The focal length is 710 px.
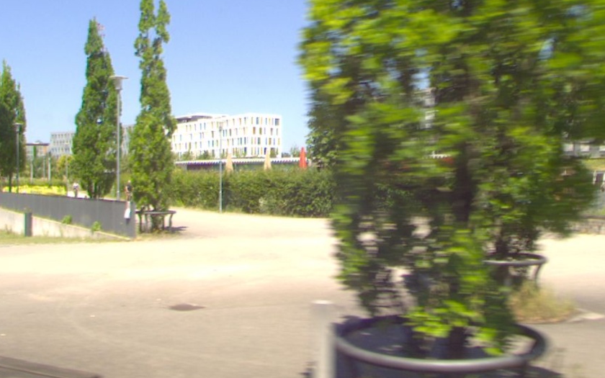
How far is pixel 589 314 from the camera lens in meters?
8.57

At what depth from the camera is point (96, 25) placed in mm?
25406

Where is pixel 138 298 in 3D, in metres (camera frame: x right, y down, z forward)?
(-2.34, 1.51, 10.15)

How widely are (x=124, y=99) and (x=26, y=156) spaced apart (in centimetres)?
2080

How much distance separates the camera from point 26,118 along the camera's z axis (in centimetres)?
4378

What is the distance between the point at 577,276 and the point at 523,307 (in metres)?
4.04

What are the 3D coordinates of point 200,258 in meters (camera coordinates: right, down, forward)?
(-2.09, 1.38, 14.62)

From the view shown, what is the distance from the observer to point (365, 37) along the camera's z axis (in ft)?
14.1

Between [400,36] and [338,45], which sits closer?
[400,36]

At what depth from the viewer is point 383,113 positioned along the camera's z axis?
3.81 metres

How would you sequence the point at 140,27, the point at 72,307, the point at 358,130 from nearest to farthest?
the point at 358,130, the point at 72,307, the point at 140,27

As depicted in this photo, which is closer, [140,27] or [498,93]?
[498,93]

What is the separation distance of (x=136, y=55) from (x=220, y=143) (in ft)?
58.3

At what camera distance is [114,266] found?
13.4m

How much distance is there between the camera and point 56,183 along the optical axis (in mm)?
59660

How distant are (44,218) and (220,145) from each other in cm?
1218

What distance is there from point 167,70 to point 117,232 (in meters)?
4.71

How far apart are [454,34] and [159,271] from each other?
10.4 meters

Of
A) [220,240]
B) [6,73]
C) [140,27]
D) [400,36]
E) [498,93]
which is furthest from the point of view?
[6,73]

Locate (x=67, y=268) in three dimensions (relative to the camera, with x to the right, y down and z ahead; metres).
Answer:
(-4.34, 1.40, 13.10)

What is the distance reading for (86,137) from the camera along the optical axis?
25146 millimetres

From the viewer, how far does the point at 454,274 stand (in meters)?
3.52

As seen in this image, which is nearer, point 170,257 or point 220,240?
point 170,257
